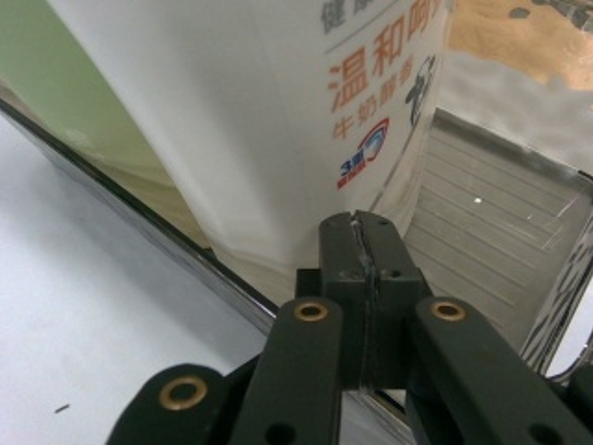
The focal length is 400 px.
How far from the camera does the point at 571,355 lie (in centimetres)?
15.0

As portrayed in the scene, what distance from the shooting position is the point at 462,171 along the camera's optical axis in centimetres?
19.5

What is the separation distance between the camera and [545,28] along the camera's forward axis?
15.0 centimetres

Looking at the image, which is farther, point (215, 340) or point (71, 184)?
point (71, 184)

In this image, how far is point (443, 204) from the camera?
188mm

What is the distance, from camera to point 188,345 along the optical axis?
0.565ft

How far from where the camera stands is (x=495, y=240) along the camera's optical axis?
0.176 metres

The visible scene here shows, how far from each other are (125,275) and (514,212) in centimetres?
18.4

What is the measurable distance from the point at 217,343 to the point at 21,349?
0.289 ft

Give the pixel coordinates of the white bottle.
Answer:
(249, 112)

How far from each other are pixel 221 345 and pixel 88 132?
0.319 ft

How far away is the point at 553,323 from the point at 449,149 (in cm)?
9.5

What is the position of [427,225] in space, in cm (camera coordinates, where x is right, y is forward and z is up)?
(6.1, 18.4, -0.1)

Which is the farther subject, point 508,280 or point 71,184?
point 71,184

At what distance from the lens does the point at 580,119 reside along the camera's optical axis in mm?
167

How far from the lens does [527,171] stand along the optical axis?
19.0 centimetres

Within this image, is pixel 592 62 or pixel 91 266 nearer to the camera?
pixel 592 62

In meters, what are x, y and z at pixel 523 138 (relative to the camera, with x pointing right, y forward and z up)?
(0.113, 0.193, 0.042)
